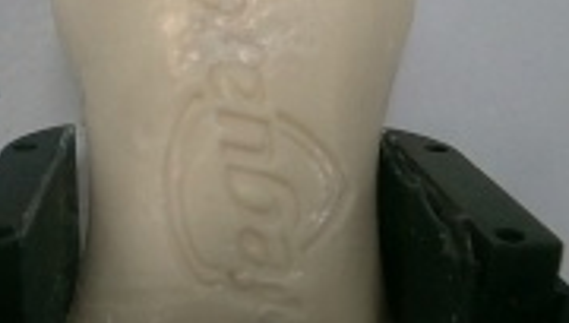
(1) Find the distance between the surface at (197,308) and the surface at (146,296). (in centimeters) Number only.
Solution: 0.6
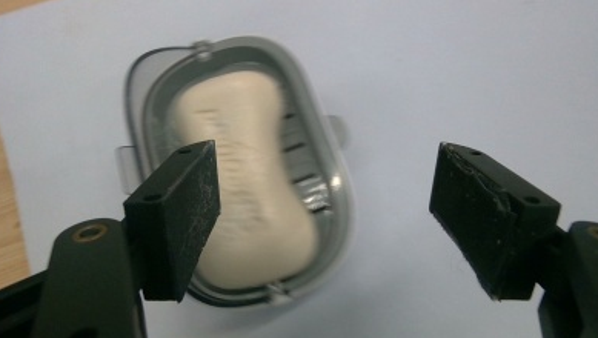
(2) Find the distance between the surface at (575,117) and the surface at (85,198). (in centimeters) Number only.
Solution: 30.2
